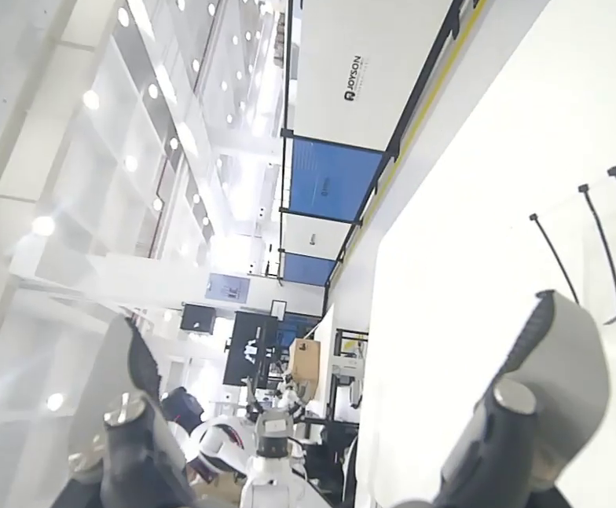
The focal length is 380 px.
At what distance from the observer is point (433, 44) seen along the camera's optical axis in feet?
8.236

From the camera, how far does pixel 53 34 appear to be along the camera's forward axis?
15.723ft

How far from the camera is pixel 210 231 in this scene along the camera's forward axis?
265.92 inches

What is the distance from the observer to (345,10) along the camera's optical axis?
2.414 m

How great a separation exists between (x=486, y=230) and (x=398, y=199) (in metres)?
2.718

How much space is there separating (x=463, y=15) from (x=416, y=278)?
2.435 m

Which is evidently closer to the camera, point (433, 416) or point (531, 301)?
point (531, 301)

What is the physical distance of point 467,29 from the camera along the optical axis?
88.80 inches

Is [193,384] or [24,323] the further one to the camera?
[193,384]

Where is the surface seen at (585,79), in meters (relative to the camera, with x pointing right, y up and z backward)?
(0.232, 0.142, -0.303)

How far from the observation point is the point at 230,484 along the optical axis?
193.8 centimetres

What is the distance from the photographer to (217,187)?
21.781ft

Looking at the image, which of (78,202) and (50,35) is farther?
(78,202)

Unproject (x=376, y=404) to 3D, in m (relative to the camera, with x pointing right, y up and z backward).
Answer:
(0.151, -0.318, -0.700)

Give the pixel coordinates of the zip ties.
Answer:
(611,257)

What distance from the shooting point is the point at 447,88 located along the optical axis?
2.381m

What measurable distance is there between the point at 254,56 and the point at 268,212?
2755mm

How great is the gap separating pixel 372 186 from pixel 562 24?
3545 millimetres
